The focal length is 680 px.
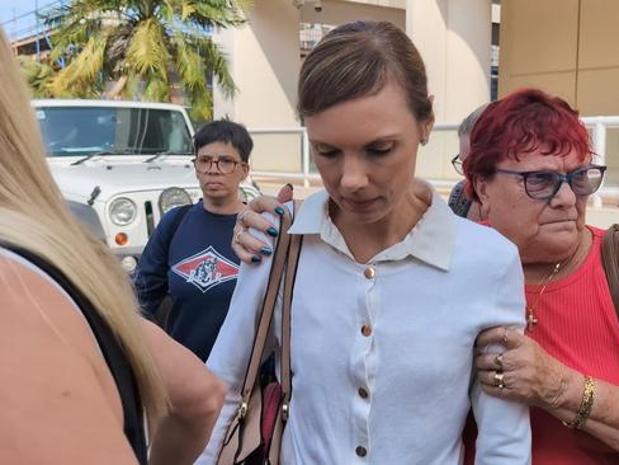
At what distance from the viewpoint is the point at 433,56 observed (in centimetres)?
1160

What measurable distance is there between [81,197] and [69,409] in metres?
5.54

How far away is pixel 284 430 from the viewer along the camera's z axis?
1.57 meters

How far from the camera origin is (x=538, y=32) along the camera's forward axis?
1362cm

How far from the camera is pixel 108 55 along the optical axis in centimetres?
1698

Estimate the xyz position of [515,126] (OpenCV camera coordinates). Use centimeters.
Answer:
(53, -27, 174)

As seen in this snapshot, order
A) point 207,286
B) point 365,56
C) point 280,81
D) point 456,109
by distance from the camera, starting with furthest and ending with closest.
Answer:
1. point 280,81
2. point 456,109
3. point 207,286
4. point 365,56

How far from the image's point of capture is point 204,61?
1714 cm

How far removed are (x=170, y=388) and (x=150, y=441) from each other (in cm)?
17

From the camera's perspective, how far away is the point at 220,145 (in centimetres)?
379

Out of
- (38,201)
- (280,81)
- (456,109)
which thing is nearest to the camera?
(38,201)

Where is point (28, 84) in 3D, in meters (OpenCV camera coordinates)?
(-0.43, -0.23, 1.06)

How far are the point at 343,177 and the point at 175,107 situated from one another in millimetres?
6784

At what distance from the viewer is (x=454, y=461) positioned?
4.82 ft

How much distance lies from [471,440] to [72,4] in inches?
691

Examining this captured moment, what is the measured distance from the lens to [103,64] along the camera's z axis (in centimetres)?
1681

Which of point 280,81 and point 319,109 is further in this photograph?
point 280,81

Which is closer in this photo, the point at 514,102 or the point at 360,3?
the point at 514,102

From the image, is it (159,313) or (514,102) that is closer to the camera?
(514,102)

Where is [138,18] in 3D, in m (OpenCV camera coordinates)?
(-4.14, -5.19, 16.66)

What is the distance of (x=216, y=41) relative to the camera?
684 inches

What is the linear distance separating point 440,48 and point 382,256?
10891 mm

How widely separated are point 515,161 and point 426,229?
0.42 m
